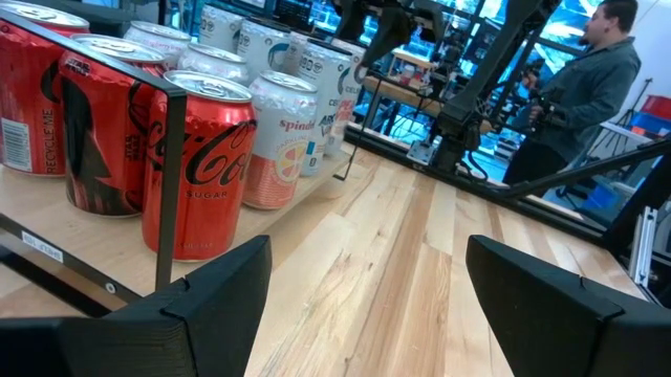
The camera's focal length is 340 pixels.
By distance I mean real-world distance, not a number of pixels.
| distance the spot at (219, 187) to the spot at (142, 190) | 7.6 cm |
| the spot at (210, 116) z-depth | 19.7 cm |
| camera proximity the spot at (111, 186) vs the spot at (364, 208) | The spot at (111, 186) |
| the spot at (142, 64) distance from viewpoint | 21.3 cm |
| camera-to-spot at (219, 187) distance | 21.9 cm |
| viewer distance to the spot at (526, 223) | 68.4 cm |
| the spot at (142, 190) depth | 25.1 cm |
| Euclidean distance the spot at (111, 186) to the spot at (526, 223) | 70.6 cm |
